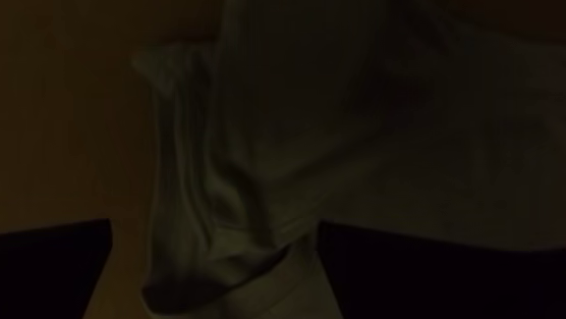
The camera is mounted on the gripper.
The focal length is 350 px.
Camera distance of the point at [155, 189]? Measure in centimeters. Answer in JSON. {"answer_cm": 18.1}
depth of the point at [95, 32]
Measure in centimeters. Answer in JSON. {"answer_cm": 19.9}
Kindly provide the distance between the point at [37, 141] and the point at [60, 39]. Measure in centimeters. Answer in JSON. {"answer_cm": 7.4}
distance the point at [445, 130] and the point at [415, 169]
Measure in centimeters. Answer in JSON. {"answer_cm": 3.7}
Determine whether the point at [445, 130] is located at a distance greater than 40 centimeters from the camera. Answer in JSON. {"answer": false}
From the point at [219, 138], how far is the point at [95, 32]? Measure in centimeters. Answer in JSON. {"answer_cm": 11.6}
